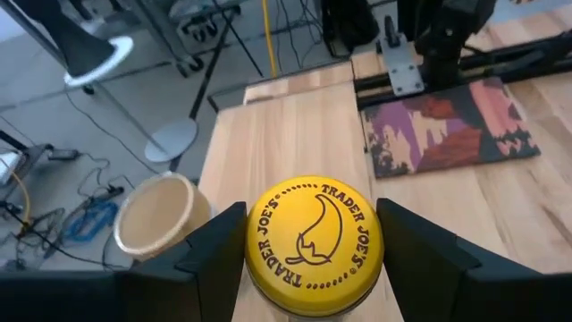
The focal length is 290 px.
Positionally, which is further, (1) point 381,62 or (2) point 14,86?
(2) point 14,86

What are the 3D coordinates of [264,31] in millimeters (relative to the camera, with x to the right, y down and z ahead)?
(-213, -1159, 2531)

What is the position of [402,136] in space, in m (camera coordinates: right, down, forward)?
(0.184, -0.045, 0.467)

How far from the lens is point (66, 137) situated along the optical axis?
243.4 cm

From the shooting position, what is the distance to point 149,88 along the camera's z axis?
2.56 metres

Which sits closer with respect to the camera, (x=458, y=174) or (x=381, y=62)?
(x=458, y=174)

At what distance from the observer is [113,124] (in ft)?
7.68

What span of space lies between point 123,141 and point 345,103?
2.20 metres

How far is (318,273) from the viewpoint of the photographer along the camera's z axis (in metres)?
0.09

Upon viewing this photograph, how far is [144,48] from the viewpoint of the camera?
3.13m

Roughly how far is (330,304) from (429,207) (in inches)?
14.10

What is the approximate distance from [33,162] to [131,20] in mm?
1638

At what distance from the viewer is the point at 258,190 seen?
1.028ft

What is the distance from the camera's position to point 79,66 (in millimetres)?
1407

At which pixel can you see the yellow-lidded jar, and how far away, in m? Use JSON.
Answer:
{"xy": [313, 239], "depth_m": 0.094}

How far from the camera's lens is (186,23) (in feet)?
9.00

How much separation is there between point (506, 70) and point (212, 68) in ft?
7.52
